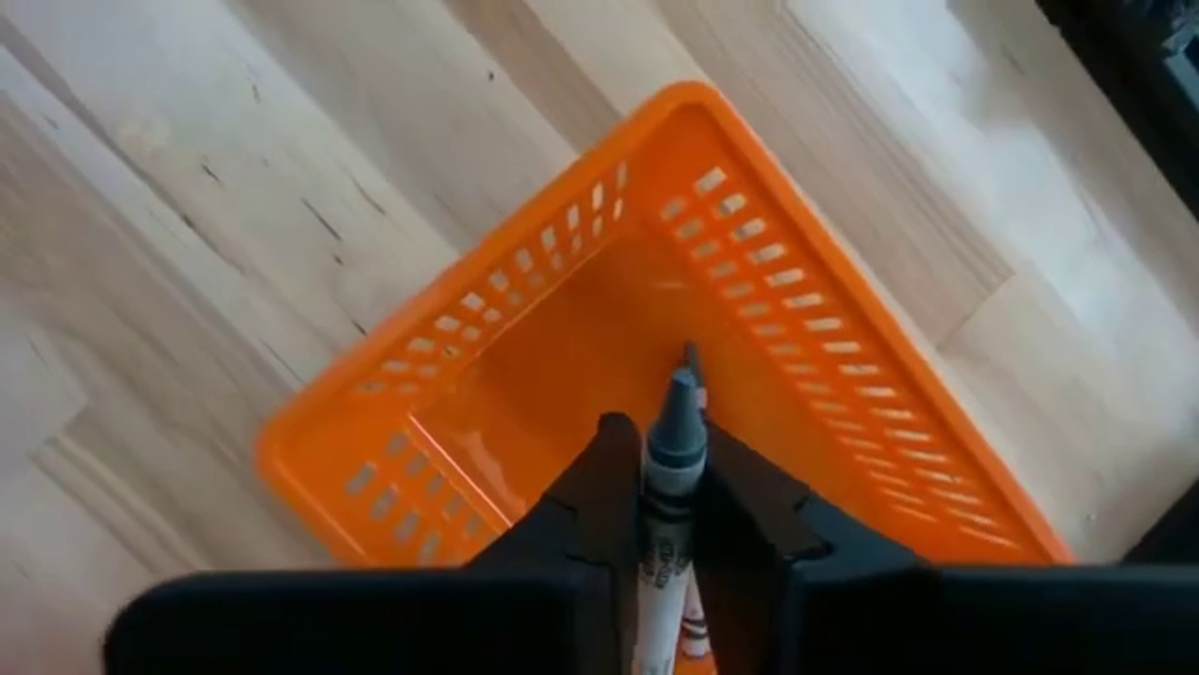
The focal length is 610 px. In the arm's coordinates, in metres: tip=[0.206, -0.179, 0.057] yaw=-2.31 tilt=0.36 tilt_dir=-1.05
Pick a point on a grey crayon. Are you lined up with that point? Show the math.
Grey crayon: at (669, 450)
Going straight down, the gripper lands at: (623, 398)
Error right in the image ~ -0.005 m (measured parallel to the ground, though from here the point appears right of the landing spot)
Error up in the image ~ 0.002 m
Image right, in the arm's axes = (cos(yaw), sin(yaw)) = (cos(-2.31), sin(-2.31)) = (-0.674, -0.739)
Image up, in the arm's axes = (-sin(yaw), cos(yaw)) = (0.739, -0.674)
Move = error right * image right + error up * image up = -0.005 * (-0.674, -0.739) + 0.002 * (0.739, -0.674) = (0.005, 0.002) m
Target = tip + move = (0.206, -0.179) + (0.005, 0.002) = (0.211, -0.177) m
Distance to move = sqrt(0.005**2 + 0.002**2) = 0.005 m
Lined up (within 0.02 m)? 0.005 < 0.02, so yes
